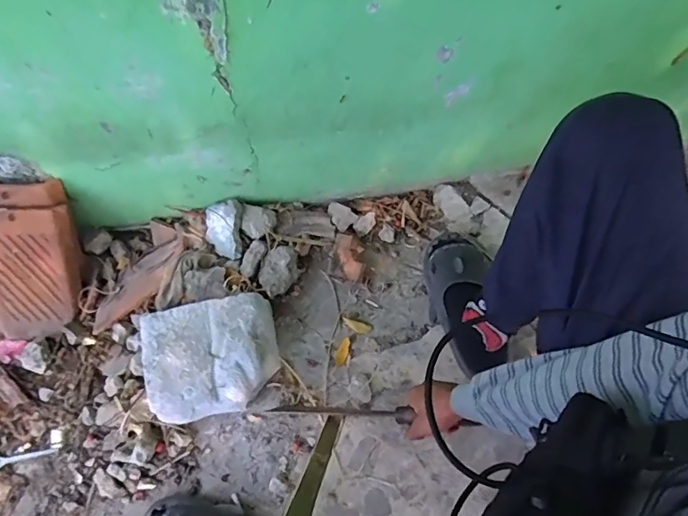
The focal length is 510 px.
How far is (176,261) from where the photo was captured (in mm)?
984

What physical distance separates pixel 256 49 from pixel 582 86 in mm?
511

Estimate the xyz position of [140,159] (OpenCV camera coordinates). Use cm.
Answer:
(-35.0, -16.9, 87.9)

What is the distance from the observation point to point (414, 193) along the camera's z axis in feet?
3.540

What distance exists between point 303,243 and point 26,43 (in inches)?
22.10

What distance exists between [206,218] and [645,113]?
0.790 metres

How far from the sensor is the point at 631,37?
0.731 metres

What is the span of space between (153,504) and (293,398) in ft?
0.998

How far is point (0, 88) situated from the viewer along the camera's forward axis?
69.4 centimetres

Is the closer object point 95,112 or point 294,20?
point 294,20

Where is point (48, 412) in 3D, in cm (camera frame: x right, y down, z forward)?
(-56.5, 29.4, 97.5)

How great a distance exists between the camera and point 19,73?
674 mm

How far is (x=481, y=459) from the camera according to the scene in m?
0.863

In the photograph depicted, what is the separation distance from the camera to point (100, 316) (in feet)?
3.350

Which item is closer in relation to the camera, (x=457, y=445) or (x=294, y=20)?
(x=294, y=20)

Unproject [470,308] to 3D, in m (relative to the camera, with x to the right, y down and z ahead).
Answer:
(0.207, 0.082, 0.828)

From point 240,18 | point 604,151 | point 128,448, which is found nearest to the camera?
point 604,151

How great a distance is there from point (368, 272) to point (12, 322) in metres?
0.703

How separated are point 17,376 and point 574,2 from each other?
1.138 meters

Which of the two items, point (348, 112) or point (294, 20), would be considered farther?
point (348, 112)

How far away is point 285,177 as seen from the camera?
3.215 ft

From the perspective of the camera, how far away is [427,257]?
0.991 m

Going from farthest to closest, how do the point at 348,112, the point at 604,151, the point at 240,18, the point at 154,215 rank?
the point at 154,215, the point at 348,112, the point at 240,18, the point at 604,151
